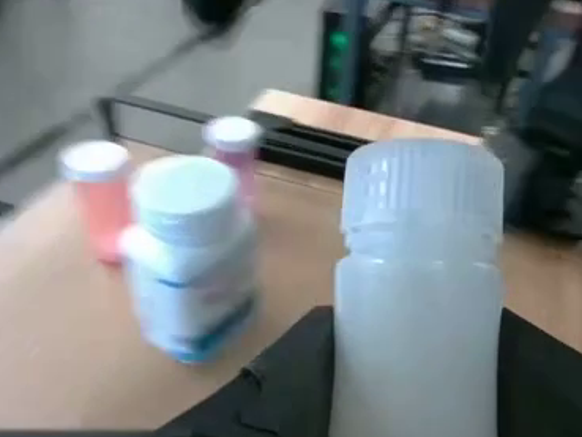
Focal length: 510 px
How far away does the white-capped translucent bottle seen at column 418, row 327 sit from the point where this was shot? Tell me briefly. Estimated at 87 millimeters.
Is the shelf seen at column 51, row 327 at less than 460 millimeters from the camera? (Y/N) Y.
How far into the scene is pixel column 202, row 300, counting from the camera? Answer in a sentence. It's 220 millimeters away.
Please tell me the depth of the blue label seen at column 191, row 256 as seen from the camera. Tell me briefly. 207 millimeters.
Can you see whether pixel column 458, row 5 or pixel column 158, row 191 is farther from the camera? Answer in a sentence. Pixel column 458, row 5 sits farther back.
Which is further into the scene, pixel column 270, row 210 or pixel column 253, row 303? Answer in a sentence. My answer is pixel column 270, row 210.
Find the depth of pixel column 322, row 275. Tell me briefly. Maybe 284 millimeters.
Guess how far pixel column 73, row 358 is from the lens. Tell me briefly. 241 millimeters.
